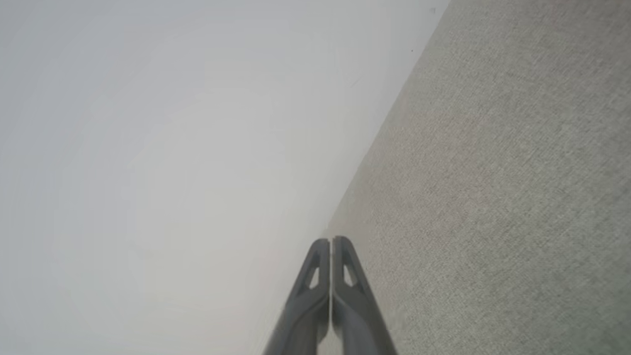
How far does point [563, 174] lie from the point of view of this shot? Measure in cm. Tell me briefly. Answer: About 14.3 cm.
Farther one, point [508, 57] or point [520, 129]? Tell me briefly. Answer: Point [508, 57] is more distant.
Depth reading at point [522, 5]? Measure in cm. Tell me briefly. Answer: 20.5 cm from the camera.
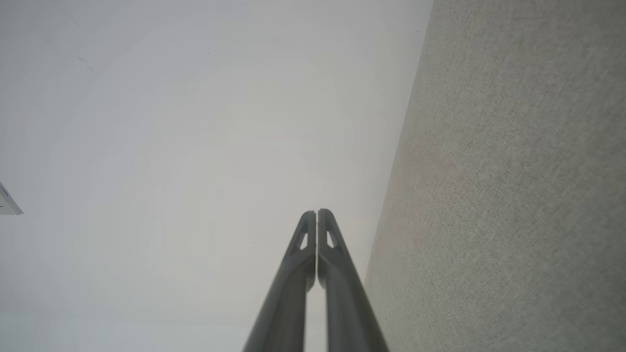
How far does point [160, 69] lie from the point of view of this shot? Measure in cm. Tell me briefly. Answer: About 40.7 cm.
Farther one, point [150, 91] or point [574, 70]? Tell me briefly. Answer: Point [150, 91] is more distant.
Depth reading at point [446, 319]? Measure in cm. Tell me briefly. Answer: 22.3 cm from the camera.
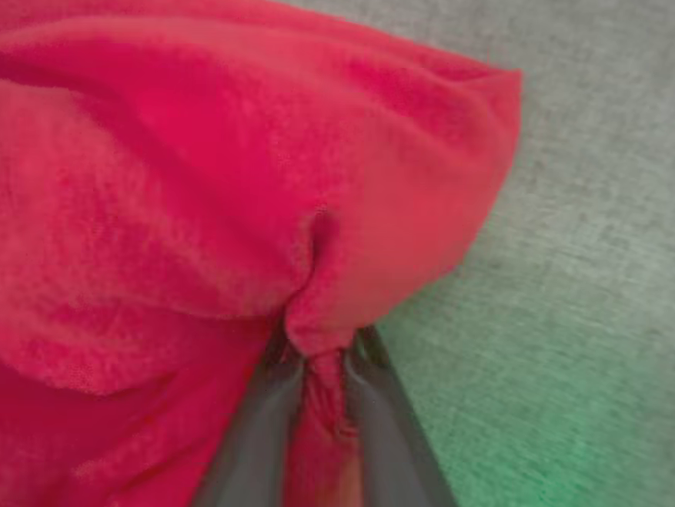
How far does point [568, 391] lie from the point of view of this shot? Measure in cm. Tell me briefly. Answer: About 7.8 cm.
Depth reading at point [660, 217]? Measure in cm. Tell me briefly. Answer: 7.3 cm from the camera.
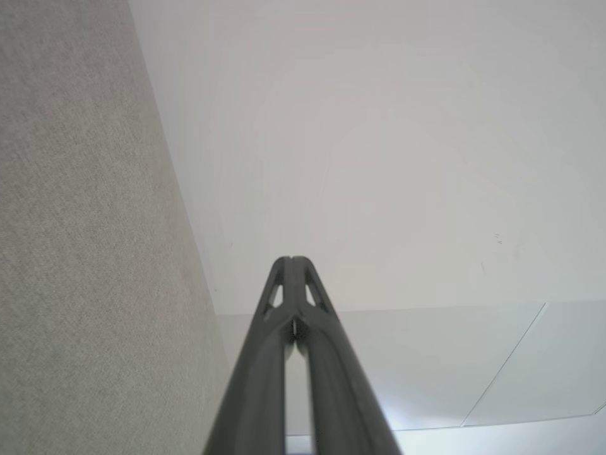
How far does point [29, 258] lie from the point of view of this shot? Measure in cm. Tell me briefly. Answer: About 14.7 cm.
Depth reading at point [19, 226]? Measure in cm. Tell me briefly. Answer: 14.2 cm from the camera.
